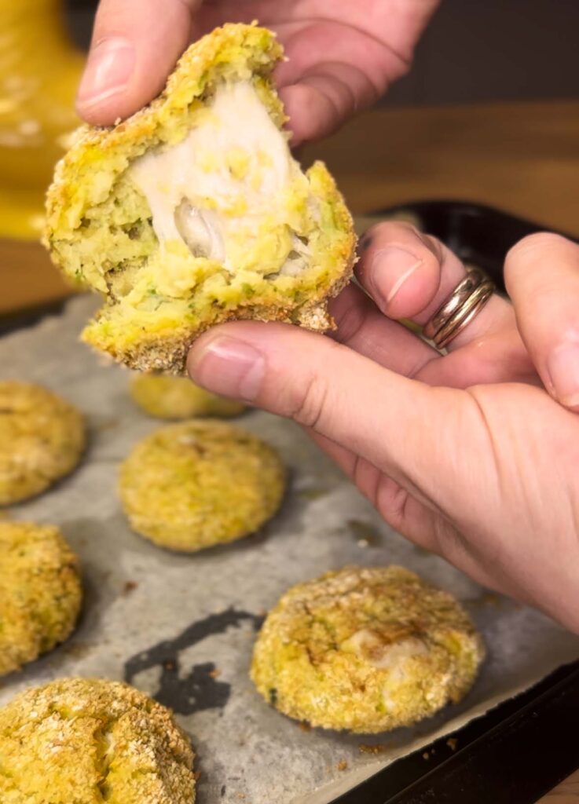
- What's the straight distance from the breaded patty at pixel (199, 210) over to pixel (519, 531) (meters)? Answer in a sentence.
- Measured in 3D, the distance from the breaded patty at pixel (199, 210) to pixel (519, 531) is 0.10 metres.
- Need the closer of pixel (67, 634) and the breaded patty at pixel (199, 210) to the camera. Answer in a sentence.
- In this photo, of pixel (67, 634) and the breaded patty at pixel (199, 210), the one closer to the camera is the breaded patty at pixel (199, 210).
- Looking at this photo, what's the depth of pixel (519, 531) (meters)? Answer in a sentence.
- From the lens, pixel (519, 531) is about 0.30 metres away.
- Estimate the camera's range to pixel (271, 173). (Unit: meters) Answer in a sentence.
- In camera coordinates, pixel (271, 173) has a depth of 0.31 metres.
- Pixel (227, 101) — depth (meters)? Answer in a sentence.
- Measured from the camera, pixel (227, 101) is 0.31 metres away.
